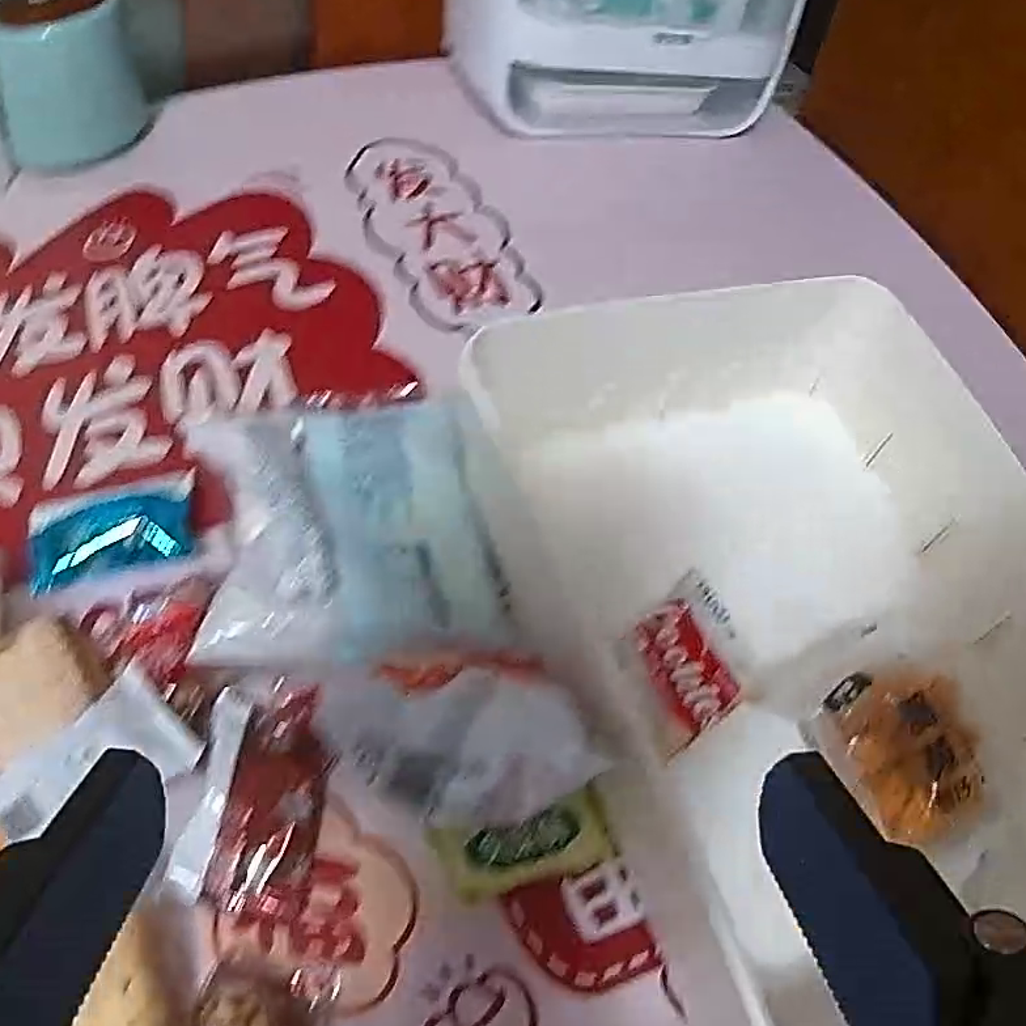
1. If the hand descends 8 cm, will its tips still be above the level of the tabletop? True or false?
true
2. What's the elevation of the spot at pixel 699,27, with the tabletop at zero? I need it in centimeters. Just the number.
11.3
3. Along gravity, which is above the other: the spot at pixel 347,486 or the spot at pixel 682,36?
spot at pixel 682,36
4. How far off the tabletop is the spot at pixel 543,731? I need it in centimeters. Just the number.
7.4
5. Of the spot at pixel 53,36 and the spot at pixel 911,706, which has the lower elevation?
spot at pixel 911,706
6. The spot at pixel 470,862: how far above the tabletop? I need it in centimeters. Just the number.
1.7
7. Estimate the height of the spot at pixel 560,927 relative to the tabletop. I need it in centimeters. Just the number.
0.0
